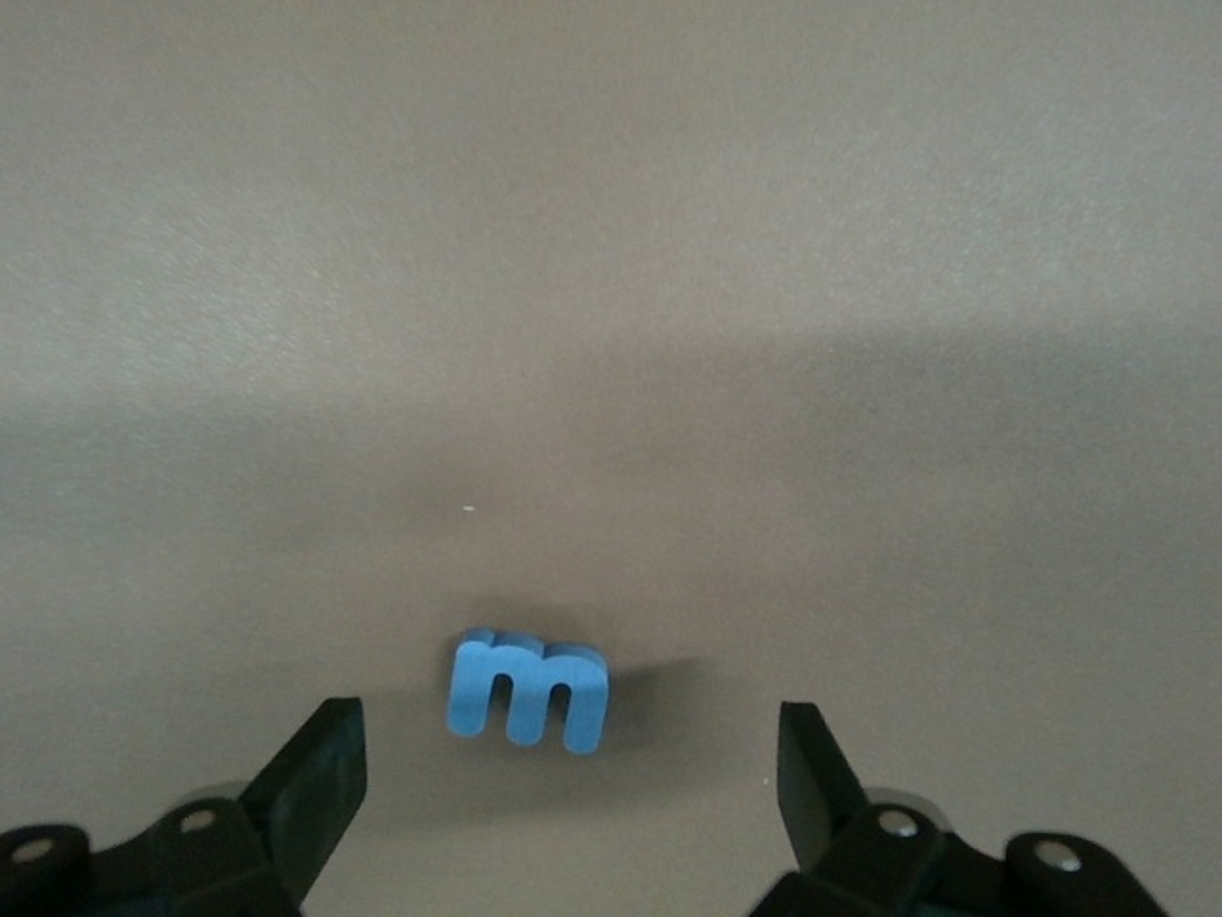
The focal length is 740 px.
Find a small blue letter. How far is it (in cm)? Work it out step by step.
Location: (537, 667)
Edge pixels: (521, 743), (537, 639)
Apparent size = √((537 − 521)² + (743 − 639)²) = 105 px
True size ≈ 2.5 cm
Distance = focal length × true size / apparent size = 740 × 2.5 / 105 = 17.6 cm
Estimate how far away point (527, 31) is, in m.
0.16
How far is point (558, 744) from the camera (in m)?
0.18
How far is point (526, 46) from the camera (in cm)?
15.8
